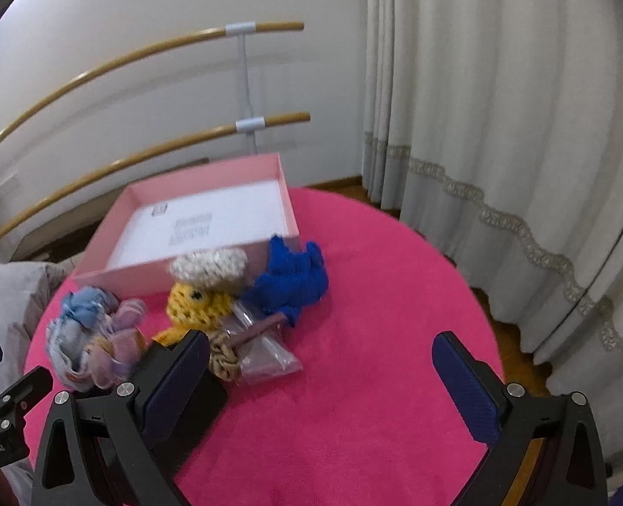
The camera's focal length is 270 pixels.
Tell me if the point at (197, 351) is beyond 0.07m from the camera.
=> yes
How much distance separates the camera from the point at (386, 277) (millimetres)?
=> 270mm
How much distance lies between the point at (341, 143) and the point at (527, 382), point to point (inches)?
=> 68.7in
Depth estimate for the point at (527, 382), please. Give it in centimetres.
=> 73.2cm
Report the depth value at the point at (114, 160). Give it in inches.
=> 44.4in
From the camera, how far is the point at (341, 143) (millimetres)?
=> 1699mm
